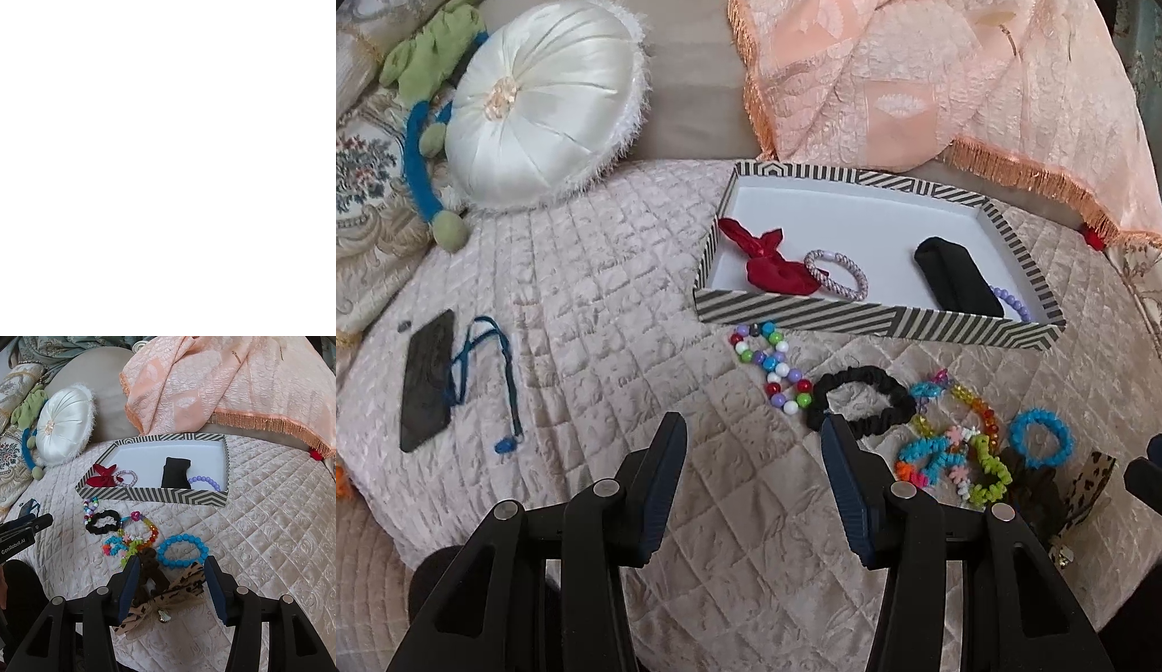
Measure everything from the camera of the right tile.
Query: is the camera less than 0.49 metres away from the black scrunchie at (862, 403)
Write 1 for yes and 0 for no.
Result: 1
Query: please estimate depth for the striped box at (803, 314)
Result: roughly 0.251 metres
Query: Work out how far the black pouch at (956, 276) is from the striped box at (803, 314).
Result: roughly 0.146 metres
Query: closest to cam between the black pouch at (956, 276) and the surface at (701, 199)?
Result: the black pouch at (956, 276)
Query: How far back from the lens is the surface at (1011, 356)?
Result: roughly 0.246 metres
